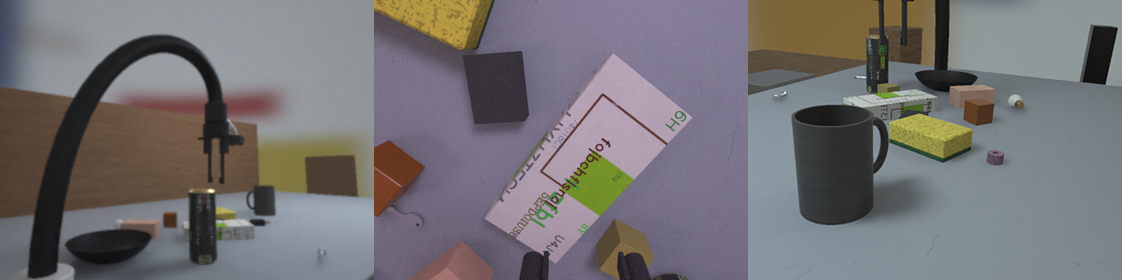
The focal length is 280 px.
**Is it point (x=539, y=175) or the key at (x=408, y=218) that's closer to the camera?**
Point (x=539, y=175) and the key at (x=408, y=218) differ in depth, and the closer of them is point (x=539, y=175).

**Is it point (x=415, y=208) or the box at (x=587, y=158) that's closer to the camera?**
Point (x=415, y=208) and the box at (x=587, y=158) differ in depth, and the closer of them is the box at (x=587, y=158).

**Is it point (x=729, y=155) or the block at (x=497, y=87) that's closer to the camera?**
Point (x=729, y=155) and the block at (x=497, y=87) differ in depth, and the closer of them is the block at (x=497, y=87).

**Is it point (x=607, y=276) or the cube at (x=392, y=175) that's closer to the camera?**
Point (x=607, y=276) and the cube at (x=392, y=175) differ in depth, and the closer of them is the cube at (x=392, y=175).

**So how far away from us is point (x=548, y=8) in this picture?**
The distance between the camera and point (x=548, y=8) comes out to 21.9 cm.

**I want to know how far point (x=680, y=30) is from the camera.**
In camera coordinates, point (x=680, y=30) has a depth of 22.1 cm.

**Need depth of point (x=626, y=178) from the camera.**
Relative to the camera, point (x=626, y=178) sits at a depth of 22.7 cm.

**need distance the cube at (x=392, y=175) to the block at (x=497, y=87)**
The actual distance between the cube at (x=392, y=175) and the block at (x=497, y=87) is close to 11.3 cm.

